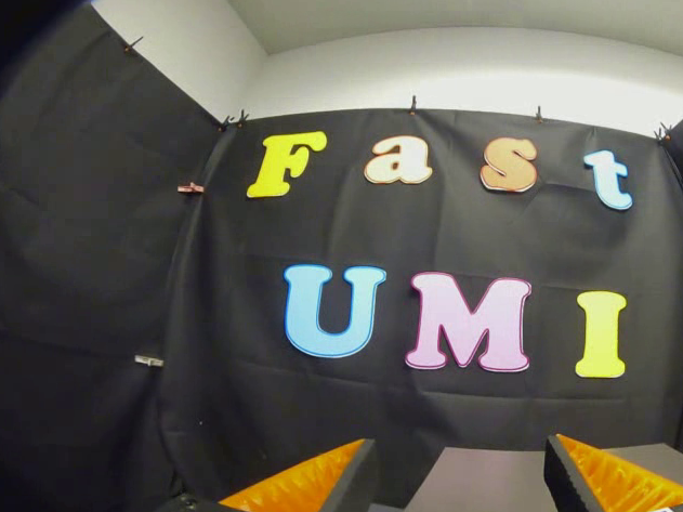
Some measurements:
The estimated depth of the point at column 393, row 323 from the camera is 101.1 centimeters.
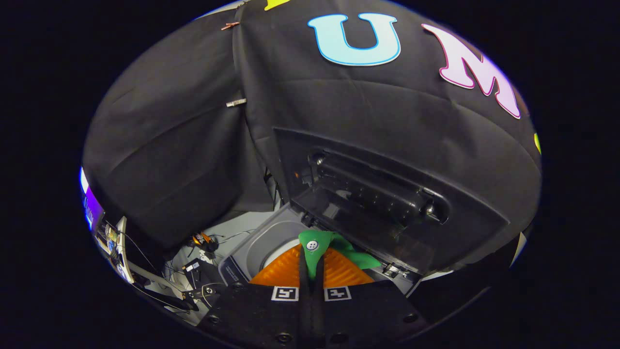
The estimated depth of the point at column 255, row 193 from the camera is 111.9 centimeters.
